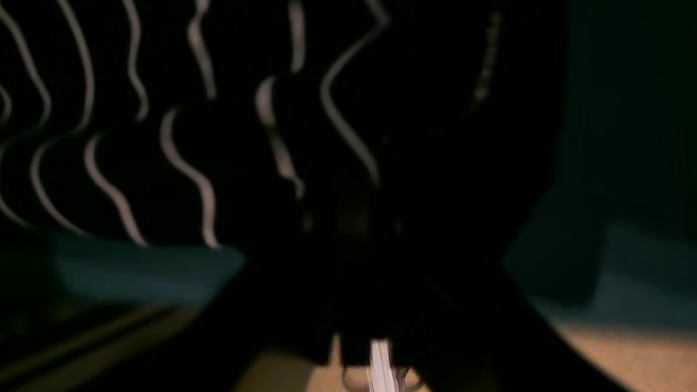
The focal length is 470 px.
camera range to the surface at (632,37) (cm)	10.0
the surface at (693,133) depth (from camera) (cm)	9.7
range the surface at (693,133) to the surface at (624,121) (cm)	1.4
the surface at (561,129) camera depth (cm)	10.5
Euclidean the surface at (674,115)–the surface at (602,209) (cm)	2.4
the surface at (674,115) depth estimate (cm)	9.8
